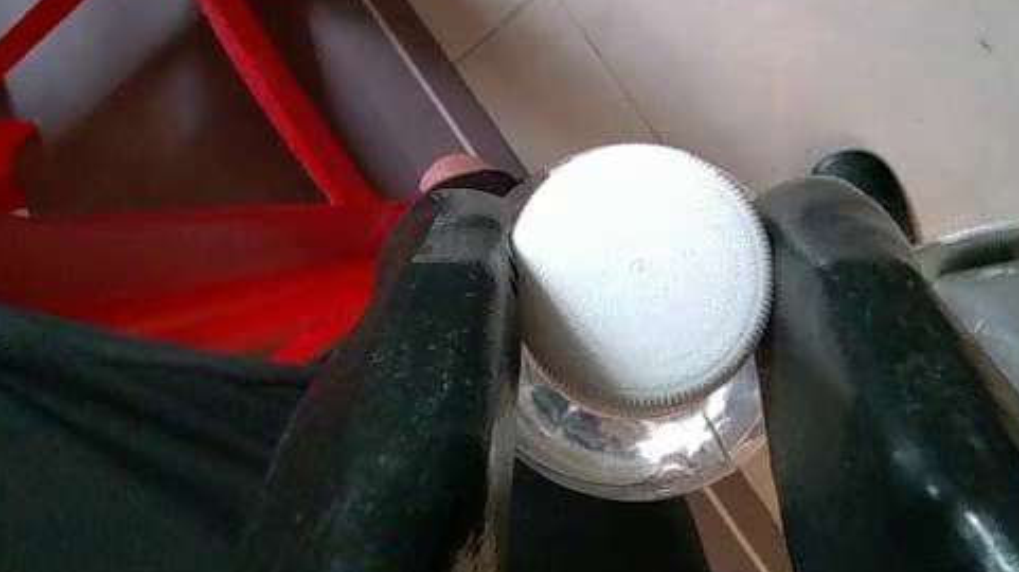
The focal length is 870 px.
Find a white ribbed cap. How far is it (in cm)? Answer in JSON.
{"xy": [640, 244], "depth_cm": 8.8}
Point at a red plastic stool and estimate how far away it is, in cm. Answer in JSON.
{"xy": [255, 280], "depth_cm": 45.6}
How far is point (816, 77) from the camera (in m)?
0.643
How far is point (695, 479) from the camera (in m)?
0.106
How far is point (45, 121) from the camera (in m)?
0.793
